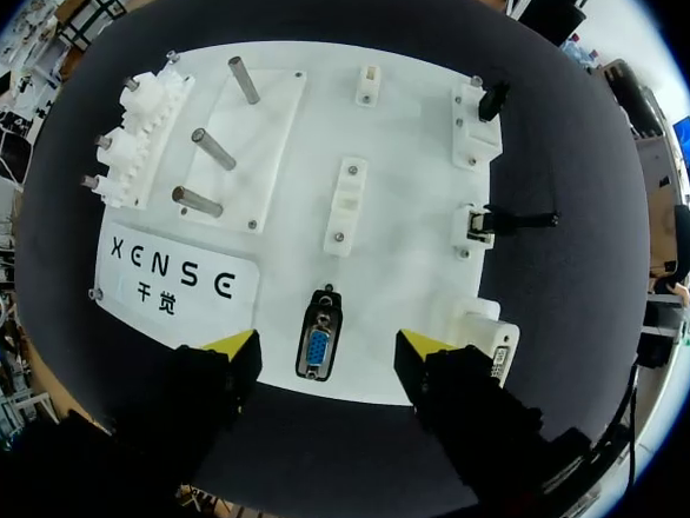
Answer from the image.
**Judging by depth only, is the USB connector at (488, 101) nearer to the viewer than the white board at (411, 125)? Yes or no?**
yes

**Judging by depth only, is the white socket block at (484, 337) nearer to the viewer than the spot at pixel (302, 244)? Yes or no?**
yes

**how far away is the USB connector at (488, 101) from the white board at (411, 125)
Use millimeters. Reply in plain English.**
The direct distance between the white board at (411, 125) and the USB connector at (488, 101) works out to 55 millimeters.

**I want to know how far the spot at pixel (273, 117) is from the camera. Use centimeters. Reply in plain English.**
The distance from the camera to the spot at pixel (273, 117) is 13.6 centimeters.

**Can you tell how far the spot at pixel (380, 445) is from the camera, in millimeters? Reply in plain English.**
The spot at pixel (380, 445) appears at a camera distance of 150 millimeters.

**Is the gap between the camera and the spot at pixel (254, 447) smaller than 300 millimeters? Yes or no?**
yes

